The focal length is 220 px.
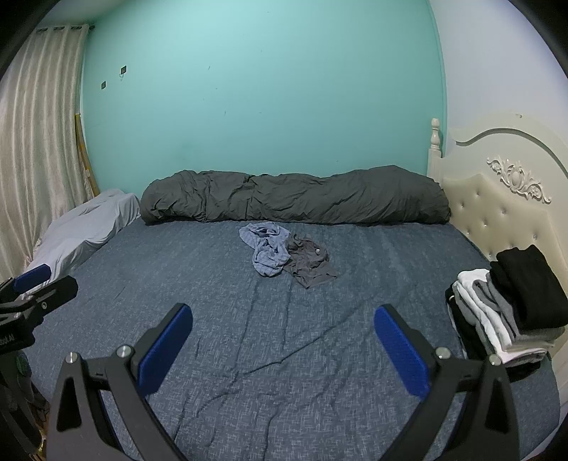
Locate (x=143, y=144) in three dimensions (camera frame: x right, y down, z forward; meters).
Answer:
(-1.017, -0.727, 1.235)

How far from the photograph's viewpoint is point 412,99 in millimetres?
938

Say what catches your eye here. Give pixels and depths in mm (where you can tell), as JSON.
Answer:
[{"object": "cream headboard", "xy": [504, 202]}, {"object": "bed", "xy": [213, 301], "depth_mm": 655}]

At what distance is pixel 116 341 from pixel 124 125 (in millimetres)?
1543

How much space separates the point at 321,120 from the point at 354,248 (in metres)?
0.772

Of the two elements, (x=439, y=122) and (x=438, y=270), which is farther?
(x=439, y=122)

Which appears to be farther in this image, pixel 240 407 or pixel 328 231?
pixel 328 231

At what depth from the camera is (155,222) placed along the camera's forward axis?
115.3 centimetres

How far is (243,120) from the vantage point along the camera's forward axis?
1.149 metres

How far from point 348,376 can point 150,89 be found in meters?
1.850

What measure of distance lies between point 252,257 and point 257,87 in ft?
3.246

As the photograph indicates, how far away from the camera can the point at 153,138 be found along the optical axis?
3.984 ft

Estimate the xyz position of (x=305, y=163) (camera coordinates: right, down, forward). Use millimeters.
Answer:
(126, -489, 1251)

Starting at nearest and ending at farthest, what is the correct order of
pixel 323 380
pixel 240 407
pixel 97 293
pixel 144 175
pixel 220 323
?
pixel 240 407 → pixel 323 380 → pixel 220 323 → pixel 97 293 → pixel 144 175

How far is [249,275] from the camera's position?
30.11 inches

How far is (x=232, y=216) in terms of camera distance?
1105 millimetres

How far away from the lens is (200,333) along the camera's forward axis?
21.45 inches

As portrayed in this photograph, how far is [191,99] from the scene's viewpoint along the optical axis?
107.6cm
